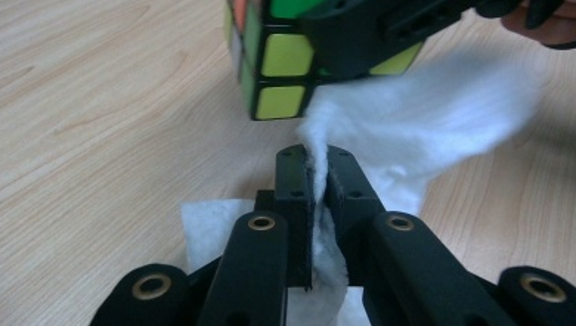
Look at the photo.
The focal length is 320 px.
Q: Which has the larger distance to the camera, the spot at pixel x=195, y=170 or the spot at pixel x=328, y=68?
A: spot at pixel x=195, y=170
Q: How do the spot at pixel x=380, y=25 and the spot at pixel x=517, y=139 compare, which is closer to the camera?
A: spot at pixel x=380, y=25
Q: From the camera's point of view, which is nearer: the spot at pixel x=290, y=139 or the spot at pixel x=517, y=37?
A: spot at pixel x=290, y=139
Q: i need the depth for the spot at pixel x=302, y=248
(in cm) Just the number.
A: 8.0
